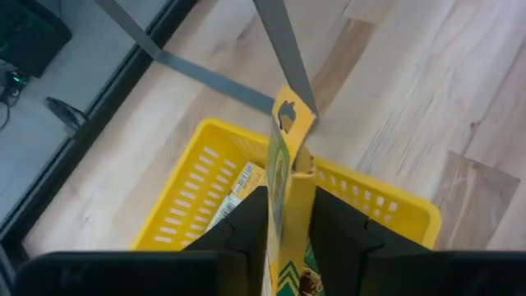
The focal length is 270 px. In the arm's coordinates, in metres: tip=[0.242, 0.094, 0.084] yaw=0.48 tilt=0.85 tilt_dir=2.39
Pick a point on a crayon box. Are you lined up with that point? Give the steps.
Crayon box: pixel (288, 176)
Where the gripper would land if it went straight down: (289, 197)
Offset right in the picture ≈ 0.009 m
Offset up in the picture ≈ -0.004 m
Picture right, in the arm's axes = (cos(yaw), sin(yaw)) = (cos(0.48), sin(0.48)) = (0.887, 0.462)
Picture up, in the arm's axes = (-sin(yaw), cos(yaw)) = (-0.462, 0.887)
Move = offset right · picture right + offset up · picture up = 0.009 · (0.887, 0.462) + (-0.004) · (-0.462, 0.887) = (0.010, 0.001) m
Goal = tip + move = (0.242, 0.094) + (0.010, 0.001) = (0.252, 0.095) m
Length of the move = √(0.010² + 0.001²) = 0.010 m
Lined up (within 0.02 m)? 0.010 < 0.02, so yes
